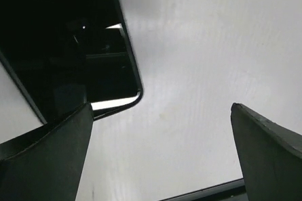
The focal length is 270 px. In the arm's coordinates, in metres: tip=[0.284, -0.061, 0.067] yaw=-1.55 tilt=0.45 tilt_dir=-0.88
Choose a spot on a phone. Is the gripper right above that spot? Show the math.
Phone: pixel (47, 13)
Where the gripper would land: (138, 66)
Error right in the picture: about -0.048 m
Error up in the picture: about 0.045 m
Picture right, in the arm's axes = (cos(yaw), sin(yaw)) = (cos(-1.55), sin(-1.55)) = (0.021, -1.000)
Picture up, in the arm's axes = (-sin(yaw), cos(yaw)) = (1.000, 0.021)
Move = error right * picture right + error up * picture up = -0.048 * (0.021, -1.000) + 0.045 * (1.000, 0.021) = (0.044, 0.049) m
Goal = tip + move = (0.284, -0.061) + (0.044, 0.049) = (0.328, -0.012) m
Length of the move = sqrt(0.044^2 + 0.049^2) = 0.066 m
Lined up (within 0.02 m)? 0.066 >= 0.02, so no
